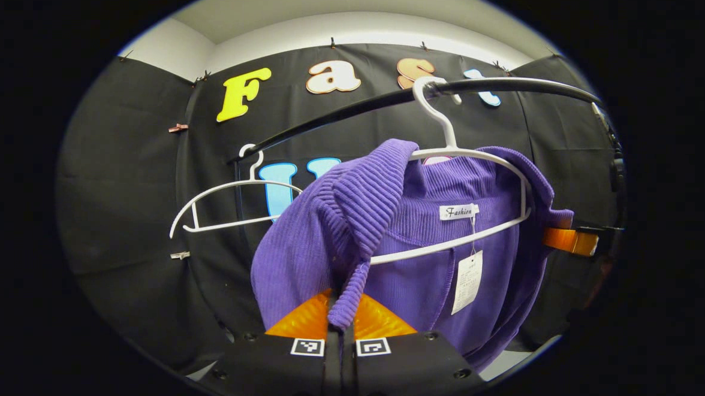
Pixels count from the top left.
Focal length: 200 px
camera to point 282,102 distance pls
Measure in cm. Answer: 68.1 cm
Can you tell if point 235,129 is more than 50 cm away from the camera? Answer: yes
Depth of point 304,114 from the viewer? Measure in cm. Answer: 68.7 cm
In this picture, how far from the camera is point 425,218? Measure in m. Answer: 0.174 m
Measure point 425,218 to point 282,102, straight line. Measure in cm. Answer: 79.0 cm
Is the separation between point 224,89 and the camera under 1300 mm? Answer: yes
